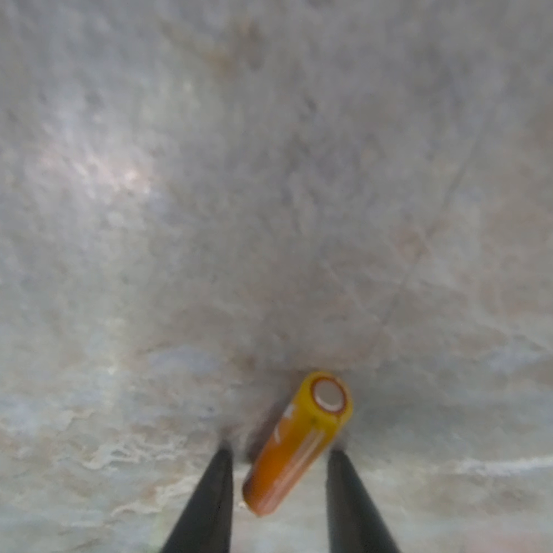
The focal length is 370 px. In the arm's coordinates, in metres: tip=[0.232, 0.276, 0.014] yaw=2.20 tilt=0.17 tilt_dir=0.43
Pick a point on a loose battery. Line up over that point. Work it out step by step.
Loose battery: pixel (293, 445)
Where the gripper would land: (275, 473)
Error right in the picture ≈ 0.004 m
Error up in the picture ≈ 0.022 m
Picture right, in the arm's axes = (cos(yaw), sin(yaw)) = (cos(2.20), sin(2.20)) = (-0.589, 0.808)
Picture up, in the arm's axes = (-sin(yaw), cos(yaw)) = (-0.808, -0.589)
Move = error right × picture right + error up × picture up = 0.004 × (-0.589, 0.808) + 0.022 × (-0.808, -0.589) = (-0.020, -0.010) m
Goal = tip + move = (0.232, 0.276) + (-0.020, -0.010) = (0.212, 0.266) m
Distance to move = √((-0.020)² + (-0.010)²) = 0.022 m
Already lined up (within 0.02 m)? 0.022 ≥ 0.02, so no
